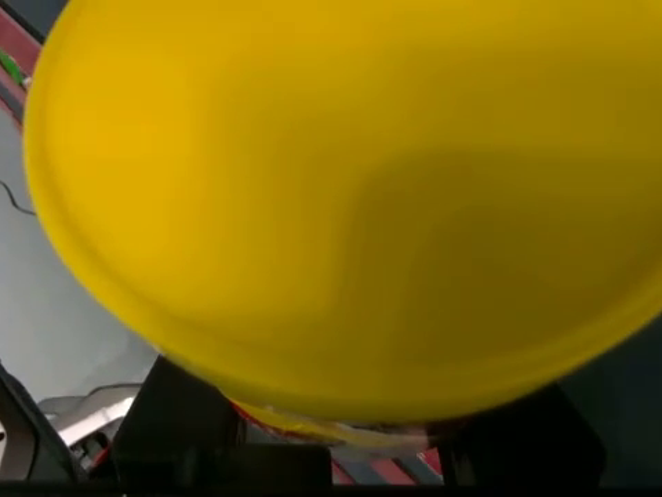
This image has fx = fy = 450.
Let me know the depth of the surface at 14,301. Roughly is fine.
~1.2 m
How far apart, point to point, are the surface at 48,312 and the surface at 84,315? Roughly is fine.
~0.1 m
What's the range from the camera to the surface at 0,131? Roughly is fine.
~1.4 m
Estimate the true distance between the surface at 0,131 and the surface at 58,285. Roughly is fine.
~0.6 m
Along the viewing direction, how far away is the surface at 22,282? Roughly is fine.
~1.3 m
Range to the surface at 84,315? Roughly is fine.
~1.2 m
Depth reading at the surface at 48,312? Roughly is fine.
~1.2 m
